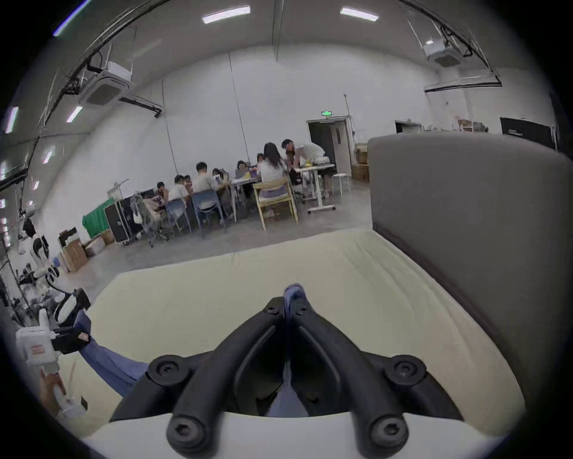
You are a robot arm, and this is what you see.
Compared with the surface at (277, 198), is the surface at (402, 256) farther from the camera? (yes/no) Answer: no
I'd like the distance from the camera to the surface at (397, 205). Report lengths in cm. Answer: 64.9 cm
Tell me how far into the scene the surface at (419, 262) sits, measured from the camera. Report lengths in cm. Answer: 55.0 cm
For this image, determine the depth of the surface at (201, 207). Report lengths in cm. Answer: 258.8 cm
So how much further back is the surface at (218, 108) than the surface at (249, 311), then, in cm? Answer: 367.3 cm
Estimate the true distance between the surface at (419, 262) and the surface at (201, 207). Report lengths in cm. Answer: 287.1 cm
